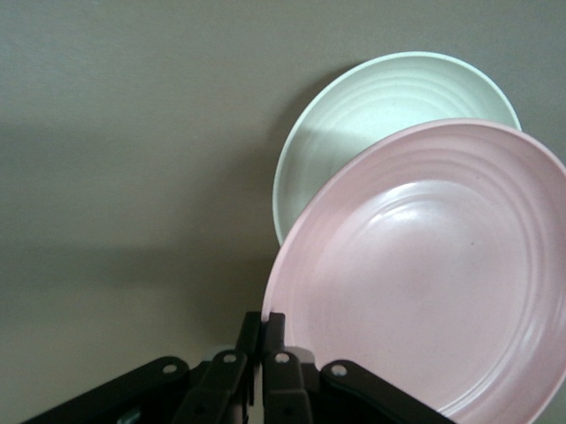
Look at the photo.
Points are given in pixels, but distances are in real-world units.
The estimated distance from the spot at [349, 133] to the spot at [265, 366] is 17 centimetres.
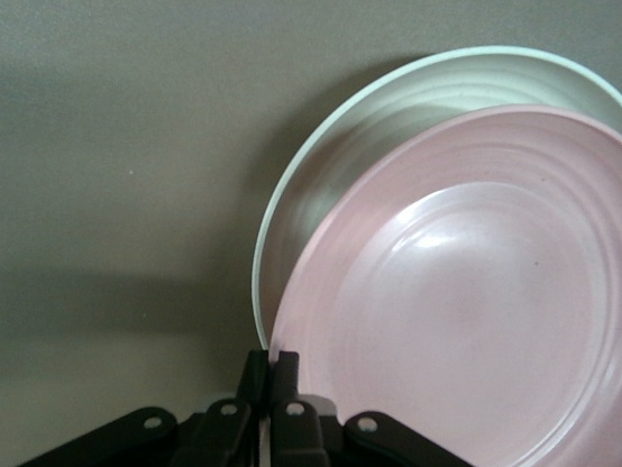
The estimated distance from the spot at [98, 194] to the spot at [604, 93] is 22 centimetres.
